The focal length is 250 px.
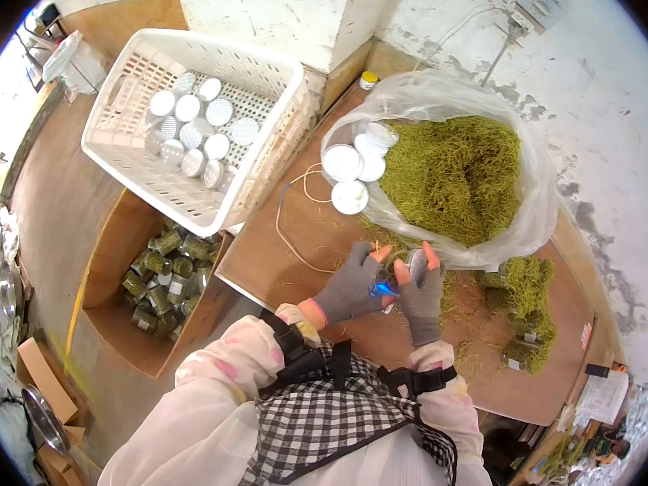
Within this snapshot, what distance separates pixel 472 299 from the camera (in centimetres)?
61.5

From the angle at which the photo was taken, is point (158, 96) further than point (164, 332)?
No

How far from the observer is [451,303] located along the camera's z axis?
0.598 meters

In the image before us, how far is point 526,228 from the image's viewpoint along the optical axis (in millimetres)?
533

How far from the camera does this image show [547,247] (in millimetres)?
741

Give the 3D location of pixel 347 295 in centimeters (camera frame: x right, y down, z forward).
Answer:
(3.7, 8.1, 37.8)

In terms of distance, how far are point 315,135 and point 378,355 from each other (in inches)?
22.92

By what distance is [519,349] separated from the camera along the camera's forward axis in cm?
54.8

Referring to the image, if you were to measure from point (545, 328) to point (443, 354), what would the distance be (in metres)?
0.526

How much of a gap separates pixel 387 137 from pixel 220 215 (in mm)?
428

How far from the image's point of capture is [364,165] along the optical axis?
1.852 ft

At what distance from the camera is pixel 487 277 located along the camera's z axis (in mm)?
575

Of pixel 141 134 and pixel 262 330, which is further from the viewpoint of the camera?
pixel 141 134

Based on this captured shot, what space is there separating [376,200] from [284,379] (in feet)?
1.419

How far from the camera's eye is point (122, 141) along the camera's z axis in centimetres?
54.3

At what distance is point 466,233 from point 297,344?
0.548 meters

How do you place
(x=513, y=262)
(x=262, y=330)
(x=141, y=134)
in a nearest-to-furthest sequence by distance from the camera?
1. (x=262, y=330)
2. (x=513, y=262)
3. (x=141, y=134)

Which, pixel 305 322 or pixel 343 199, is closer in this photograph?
pixel 305 322

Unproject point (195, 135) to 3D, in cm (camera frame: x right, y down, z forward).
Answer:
(-38.3, -32.3, 62.3)

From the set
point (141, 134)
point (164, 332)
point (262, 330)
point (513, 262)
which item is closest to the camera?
point (262, 330)

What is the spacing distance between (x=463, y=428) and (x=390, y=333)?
1.085 feet

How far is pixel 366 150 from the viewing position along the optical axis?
561mm

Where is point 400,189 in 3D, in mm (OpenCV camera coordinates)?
(195, -137, 606)
